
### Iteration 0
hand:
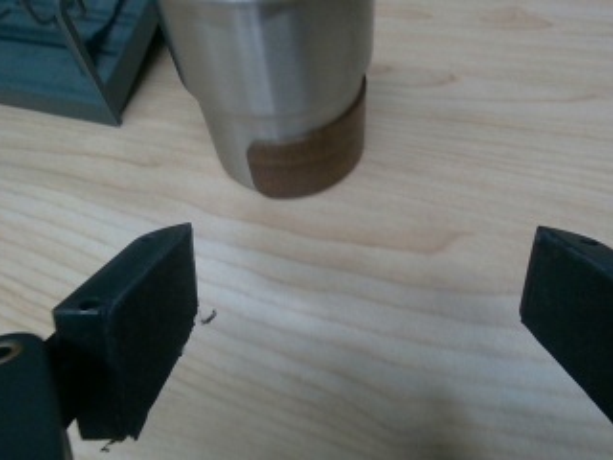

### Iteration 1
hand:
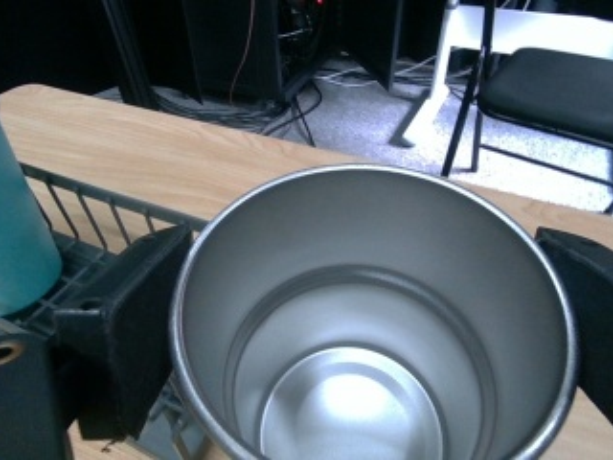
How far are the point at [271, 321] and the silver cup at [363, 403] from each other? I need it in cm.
about 3.6 centimeters
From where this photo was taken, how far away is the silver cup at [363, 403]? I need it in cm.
about 11.7 centimeters
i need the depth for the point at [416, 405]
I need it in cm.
about 11.5 centimeters
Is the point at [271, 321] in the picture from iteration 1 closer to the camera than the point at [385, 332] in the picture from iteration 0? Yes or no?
yes

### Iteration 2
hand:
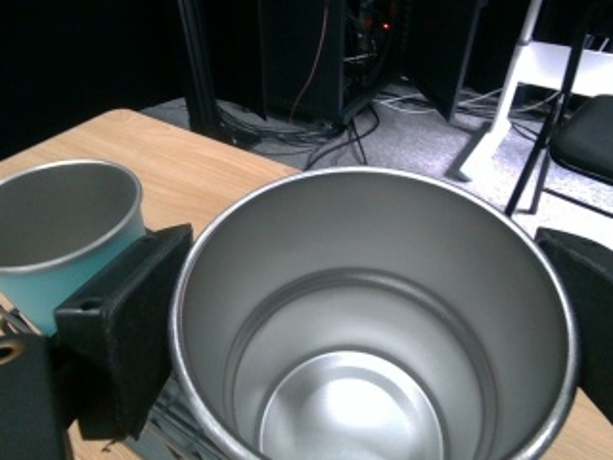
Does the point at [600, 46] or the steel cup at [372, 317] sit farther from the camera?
the point at [600, 46]
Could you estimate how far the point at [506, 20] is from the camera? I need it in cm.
about 178.9 centimeters
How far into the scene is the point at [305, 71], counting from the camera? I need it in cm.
about 161.7 centimeters
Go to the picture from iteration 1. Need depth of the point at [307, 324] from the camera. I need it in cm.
about 12.1 centimeters
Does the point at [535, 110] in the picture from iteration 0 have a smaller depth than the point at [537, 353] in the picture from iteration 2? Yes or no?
no
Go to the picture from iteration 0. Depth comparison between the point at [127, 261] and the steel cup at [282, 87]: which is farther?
the steel cup at [282, 87]
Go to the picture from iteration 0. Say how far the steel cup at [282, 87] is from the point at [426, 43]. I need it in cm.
about 13.9 centimeters
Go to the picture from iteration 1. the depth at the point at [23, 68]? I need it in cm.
about 127.6 centimeters
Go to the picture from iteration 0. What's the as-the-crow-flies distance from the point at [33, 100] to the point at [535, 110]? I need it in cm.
about 24.8 centimeters
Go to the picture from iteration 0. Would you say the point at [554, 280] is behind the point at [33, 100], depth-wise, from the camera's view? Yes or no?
no
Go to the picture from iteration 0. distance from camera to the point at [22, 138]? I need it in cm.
about 21.0 centimeters
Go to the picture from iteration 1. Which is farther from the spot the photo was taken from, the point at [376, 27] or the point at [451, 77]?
the point at [451, 77]
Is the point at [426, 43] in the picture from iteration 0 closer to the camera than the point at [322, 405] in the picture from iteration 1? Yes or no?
no
